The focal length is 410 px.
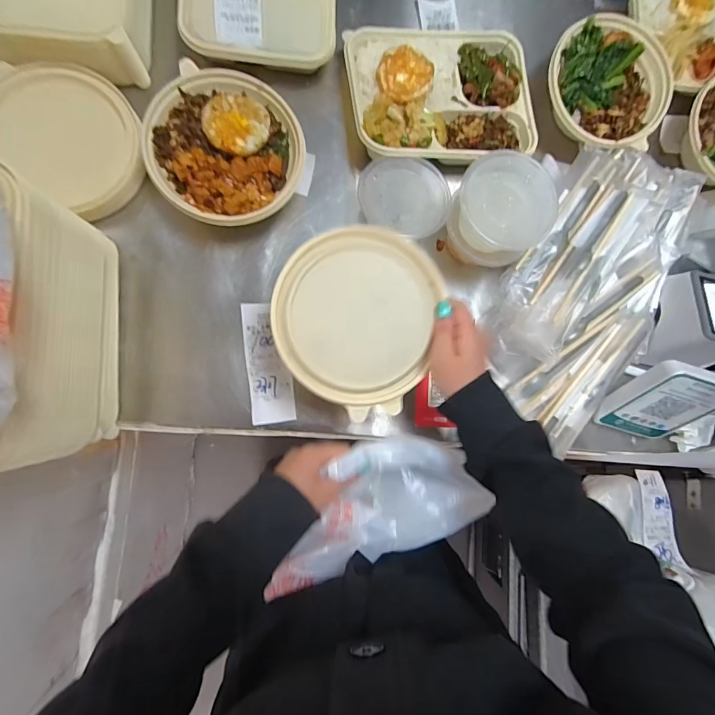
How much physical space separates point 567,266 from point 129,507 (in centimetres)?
85.7

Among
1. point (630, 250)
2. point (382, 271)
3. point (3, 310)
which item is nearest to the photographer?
point (3, 310)

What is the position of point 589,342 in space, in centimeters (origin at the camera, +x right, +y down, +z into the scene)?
(30.9, -2.0, 53.0)

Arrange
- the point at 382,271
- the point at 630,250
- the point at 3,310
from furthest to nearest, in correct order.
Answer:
the point at 630,250 → the point at 382,271 → the point at 3,310

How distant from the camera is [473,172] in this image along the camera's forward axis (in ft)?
1.513

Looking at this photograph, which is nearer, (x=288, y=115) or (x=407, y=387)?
(x=407, y=387)

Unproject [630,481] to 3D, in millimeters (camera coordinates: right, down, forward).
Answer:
(406, 185, 585)

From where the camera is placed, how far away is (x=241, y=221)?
0.491m

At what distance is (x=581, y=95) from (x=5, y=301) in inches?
26.86

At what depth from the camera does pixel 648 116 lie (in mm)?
560

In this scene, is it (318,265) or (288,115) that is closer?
(318,265)

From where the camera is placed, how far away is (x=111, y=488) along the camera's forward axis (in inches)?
29.27

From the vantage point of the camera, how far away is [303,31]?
0.545 m

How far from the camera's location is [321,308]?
426 millimetres

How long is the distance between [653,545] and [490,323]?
40.3 centimetres

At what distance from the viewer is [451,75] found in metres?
0.564

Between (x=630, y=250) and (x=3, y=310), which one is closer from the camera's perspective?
(x=3, y=310)

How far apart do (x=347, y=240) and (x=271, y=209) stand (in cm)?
13.4

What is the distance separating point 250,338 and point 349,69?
14.53 inches

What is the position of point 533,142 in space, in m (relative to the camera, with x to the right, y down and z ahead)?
(0.241, -0.291, 0.554)

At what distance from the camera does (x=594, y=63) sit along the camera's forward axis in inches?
21.44

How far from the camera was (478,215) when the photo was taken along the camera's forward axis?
1.533 ft

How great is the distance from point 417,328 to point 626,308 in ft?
1.035
